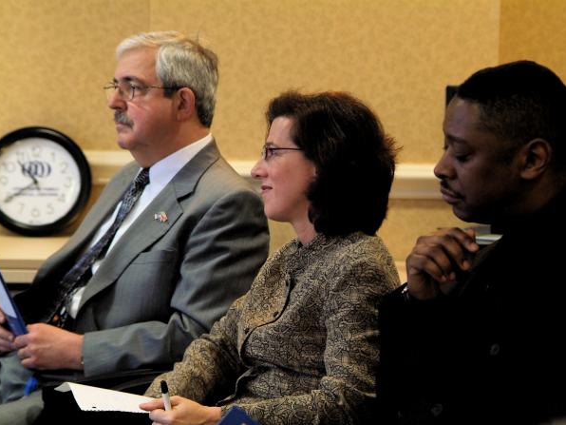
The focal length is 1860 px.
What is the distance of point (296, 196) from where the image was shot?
4.31 meters

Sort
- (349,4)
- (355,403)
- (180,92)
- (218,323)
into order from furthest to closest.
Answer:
(349,4)
(180,92)
(218,323)
(355,403)

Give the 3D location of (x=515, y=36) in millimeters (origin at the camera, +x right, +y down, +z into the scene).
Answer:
(1002, -758, 8009)

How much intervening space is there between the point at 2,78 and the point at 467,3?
78.3 inches

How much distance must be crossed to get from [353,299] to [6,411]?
1417 mm

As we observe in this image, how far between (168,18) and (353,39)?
0.74m

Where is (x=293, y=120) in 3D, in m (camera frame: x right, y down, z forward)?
(0.03, -0.22, 4.38)

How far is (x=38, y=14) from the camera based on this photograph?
25.5ft

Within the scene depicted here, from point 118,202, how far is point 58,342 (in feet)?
3.24

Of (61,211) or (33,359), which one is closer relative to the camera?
(33,359)

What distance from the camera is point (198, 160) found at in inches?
221

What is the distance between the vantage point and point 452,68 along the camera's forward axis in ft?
24.0

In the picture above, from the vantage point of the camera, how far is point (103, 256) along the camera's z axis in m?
5.73

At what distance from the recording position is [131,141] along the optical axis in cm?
569

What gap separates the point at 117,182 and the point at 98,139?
1628 millimetres

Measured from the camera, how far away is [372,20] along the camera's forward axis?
7.36 meters

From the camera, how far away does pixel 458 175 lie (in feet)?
11.1

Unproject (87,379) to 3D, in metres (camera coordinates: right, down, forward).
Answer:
(-0.49, 0.42, 4.66)

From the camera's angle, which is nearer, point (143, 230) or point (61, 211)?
point (143, 230)

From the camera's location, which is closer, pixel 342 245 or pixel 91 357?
pixel 342 245

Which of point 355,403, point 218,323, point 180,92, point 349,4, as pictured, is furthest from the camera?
point 349,4

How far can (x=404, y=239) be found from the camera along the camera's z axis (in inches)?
297

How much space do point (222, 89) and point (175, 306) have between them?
2.41 meters
